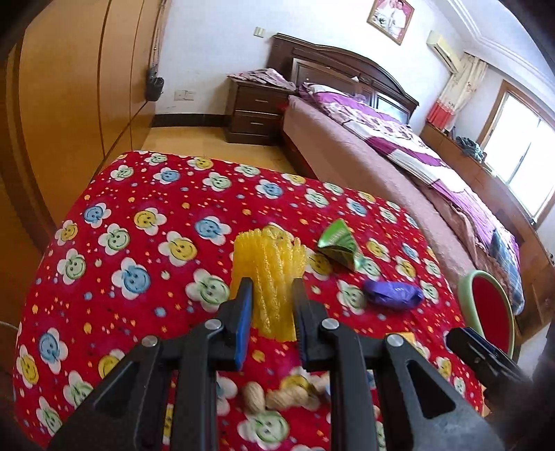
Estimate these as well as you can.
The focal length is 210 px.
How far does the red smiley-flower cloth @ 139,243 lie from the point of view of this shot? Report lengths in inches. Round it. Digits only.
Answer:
7
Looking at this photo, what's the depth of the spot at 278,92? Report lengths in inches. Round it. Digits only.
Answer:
54
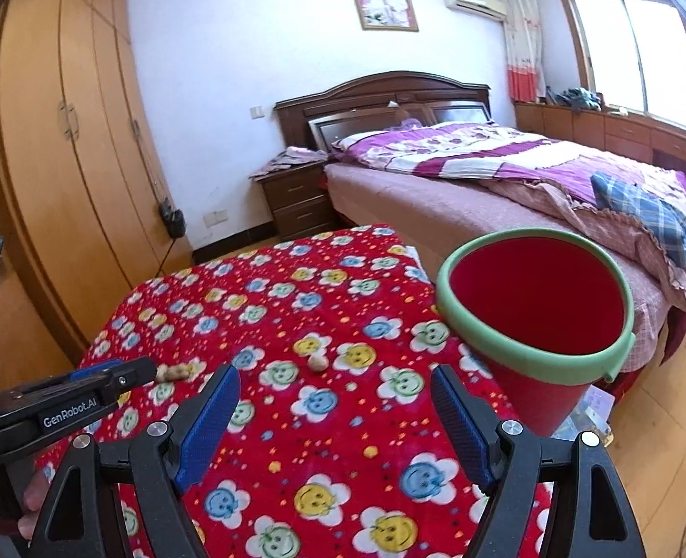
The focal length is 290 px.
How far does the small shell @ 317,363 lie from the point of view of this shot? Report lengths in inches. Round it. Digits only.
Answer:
10
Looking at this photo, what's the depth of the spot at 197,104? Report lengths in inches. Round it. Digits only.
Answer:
63
